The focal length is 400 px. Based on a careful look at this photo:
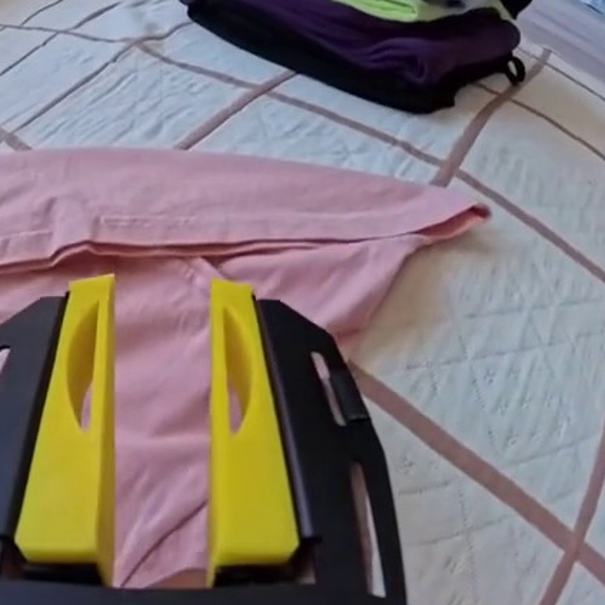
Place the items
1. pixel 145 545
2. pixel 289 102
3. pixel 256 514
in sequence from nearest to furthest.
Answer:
pixel 256 514, pixel 145 545, pixel 289 102

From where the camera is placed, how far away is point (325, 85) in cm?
38.5

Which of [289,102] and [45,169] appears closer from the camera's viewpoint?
[45,169]

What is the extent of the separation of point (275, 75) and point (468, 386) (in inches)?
13.54

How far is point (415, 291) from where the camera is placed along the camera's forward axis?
258 mm

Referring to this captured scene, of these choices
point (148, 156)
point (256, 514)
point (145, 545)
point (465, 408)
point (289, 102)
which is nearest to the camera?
point (256, 514)

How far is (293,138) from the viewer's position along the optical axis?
329 mm

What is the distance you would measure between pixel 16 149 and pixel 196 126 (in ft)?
0.59

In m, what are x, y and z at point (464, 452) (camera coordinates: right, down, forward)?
(0.093, 0.078, 0.209)

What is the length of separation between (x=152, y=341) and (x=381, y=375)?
131 mm

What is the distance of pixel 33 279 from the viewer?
0.746 feet

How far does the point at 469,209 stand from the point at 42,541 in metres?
0.31

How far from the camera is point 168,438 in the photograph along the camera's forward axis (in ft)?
0.62

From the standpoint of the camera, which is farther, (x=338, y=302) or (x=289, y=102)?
(x=289, y=102)

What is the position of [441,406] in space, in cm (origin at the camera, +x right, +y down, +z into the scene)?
(8.0, 5.5, 22.0)

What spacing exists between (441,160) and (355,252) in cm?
14.5

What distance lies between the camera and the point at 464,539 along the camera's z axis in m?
0.18

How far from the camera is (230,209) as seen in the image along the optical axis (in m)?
0.27

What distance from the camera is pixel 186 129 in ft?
1.07

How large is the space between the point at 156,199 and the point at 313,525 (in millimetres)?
252

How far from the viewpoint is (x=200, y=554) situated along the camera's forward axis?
16.4cm

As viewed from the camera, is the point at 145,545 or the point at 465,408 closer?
the point at 145,545

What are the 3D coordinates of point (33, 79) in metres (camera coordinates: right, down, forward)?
(-0.308, -0.293, 0.378)
